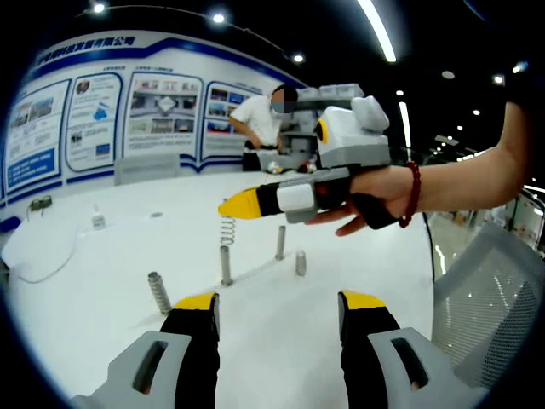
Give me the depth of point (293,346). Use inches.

5.6in

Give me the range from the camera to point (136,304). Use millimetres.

149mm

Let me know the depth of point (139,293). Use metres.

0.167m

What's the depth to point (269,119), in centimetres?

149.8cm

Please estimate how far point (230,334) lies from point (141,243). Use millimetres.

257mm

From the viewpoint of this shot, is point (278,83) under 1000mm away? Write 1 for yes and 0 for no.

0

